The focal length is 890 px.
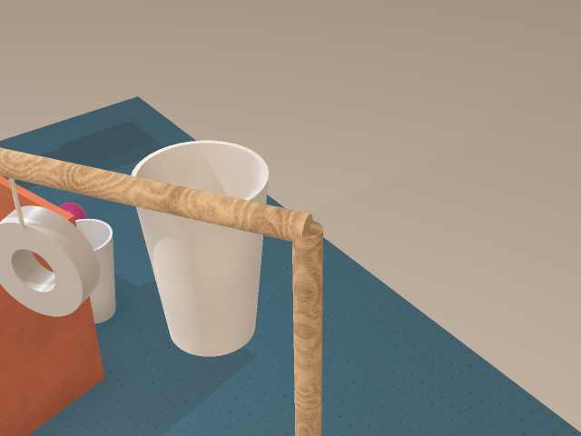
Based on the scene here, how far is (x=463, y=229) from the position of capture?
2.278 metres

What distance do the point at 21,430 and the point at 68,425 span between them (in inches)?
1.89

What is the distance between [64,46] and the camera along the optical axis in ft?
10.619

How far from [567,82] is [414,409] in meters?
2.248

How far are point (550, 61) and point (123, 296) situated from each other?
235.3cm

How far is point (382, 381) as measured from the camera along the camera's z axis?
0.979m

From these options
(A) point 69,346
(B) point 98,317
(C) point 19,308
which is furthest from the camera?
(B) point 98,317

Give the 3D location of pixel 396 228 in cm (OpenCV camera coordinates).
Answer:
(27.1, 2.7, 228.5)

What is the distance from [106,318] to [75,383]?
127 millimetres

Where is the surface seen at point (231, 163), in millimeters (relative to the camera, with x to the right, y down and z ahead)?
(-35, -33, 534)

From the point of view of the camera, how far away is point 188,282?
505 millimetres

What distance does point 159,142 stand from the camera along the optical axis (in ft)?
4.639

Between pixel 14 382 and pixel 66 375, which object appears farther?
pixel 66 375

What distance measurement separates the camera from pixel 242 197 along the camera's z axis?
0.540 metres

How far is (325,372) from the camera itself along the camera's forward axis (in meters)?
0.991

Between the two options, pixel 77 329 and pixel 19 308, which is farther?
pixel 77 329

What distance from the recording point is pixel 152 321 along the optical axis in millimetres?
1066

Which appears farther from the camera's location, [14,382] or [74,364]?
[74,364]

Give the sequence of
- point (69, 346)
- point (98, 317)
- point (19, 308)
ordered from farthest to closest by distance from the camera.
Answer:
point (98, 317)
point (69, 346)
point (19, 308)

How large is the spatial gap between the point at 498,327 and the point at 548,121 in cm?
98.9

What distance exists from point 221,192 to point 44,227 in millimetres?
107

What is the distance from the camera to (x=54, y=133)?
1440 millimetres

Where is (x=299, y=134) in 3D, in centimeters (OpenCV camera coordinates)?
(2.6, -25.1, 268.6)
